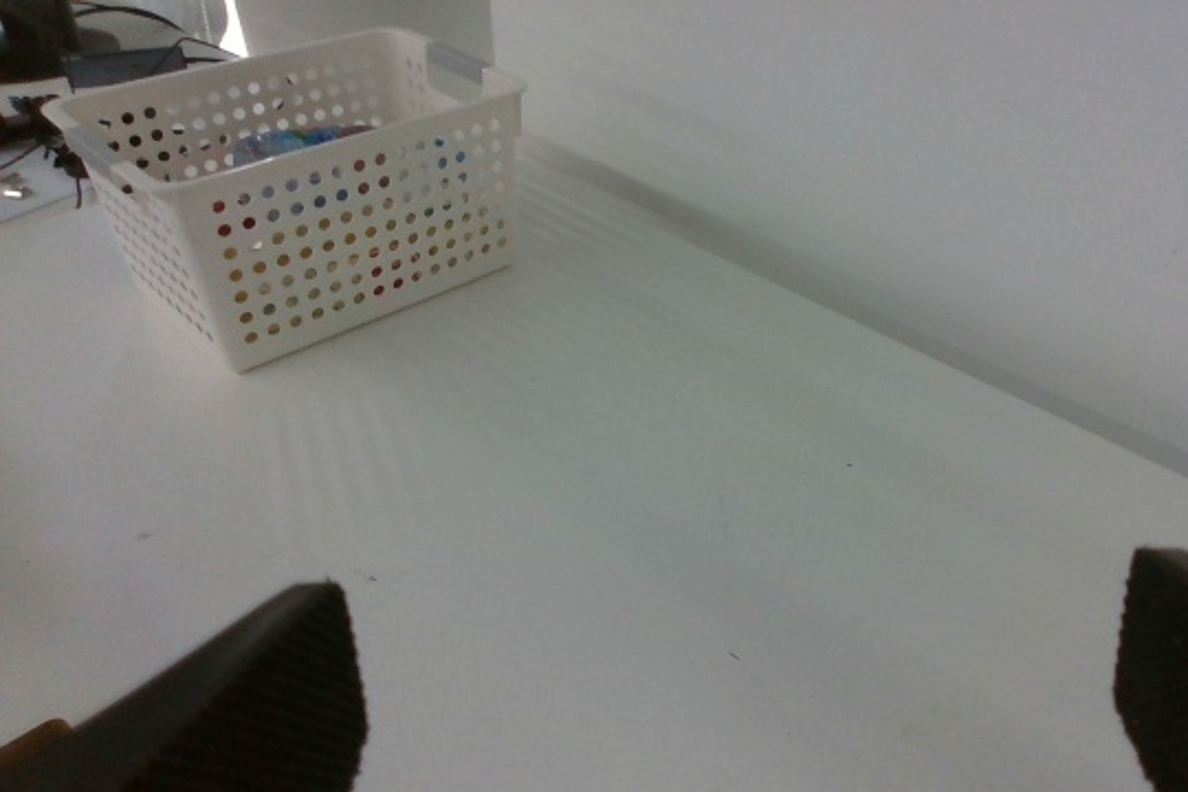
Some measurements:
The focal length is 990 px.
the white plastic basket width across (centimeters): 27.5
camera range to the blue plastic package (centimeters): 78.6
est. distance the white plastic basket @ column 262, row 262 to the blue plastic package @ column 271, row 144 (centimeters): 19.7
